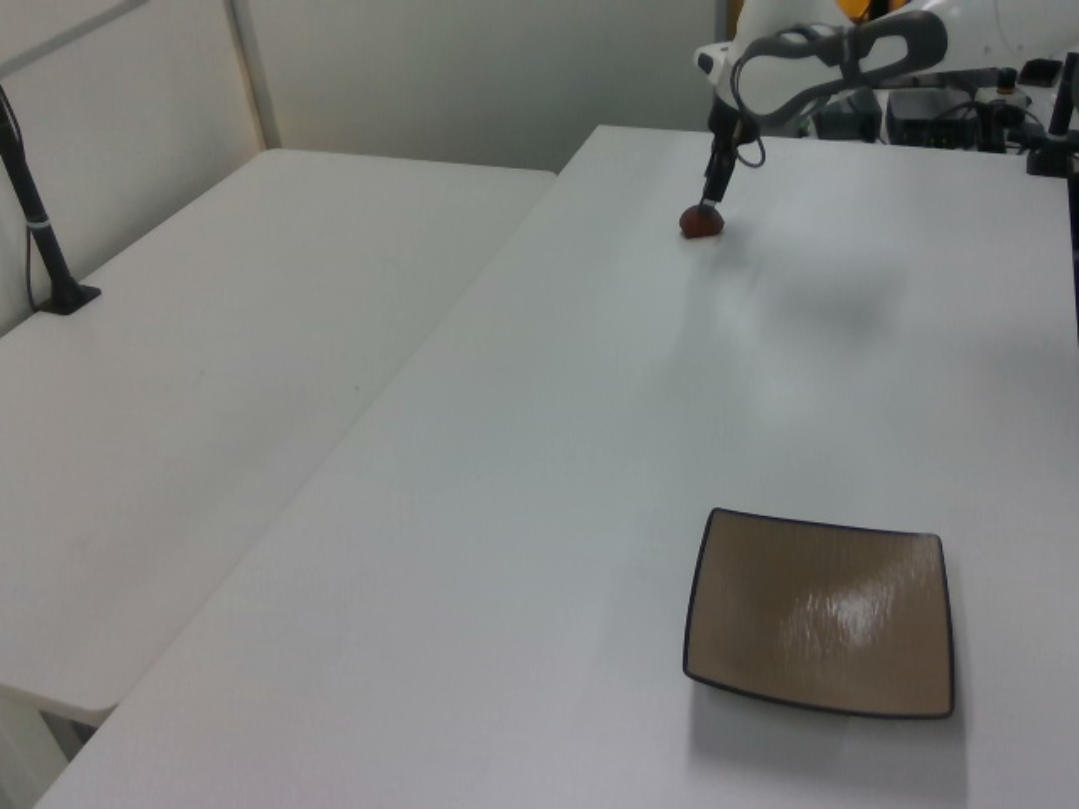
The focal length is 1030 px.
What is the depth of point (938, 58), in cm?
107.3
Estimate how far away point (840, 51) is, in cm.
112.5
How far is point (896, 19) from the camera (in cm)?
107.8
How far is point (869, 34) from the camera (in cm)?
109.9
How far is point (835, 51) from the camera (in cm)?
112.9
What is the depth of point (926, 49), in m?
1.07
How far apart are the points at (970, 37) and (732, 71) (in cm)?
34.1
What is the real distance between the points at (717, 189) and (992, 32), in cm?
44.9
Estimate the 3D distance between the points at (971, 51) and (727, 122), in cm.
37.4
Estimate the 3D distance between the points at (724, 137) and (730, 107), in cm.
4.2
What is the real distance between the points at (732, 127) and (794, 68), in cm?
21.8
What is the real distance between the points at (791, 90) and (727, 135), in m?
0.22
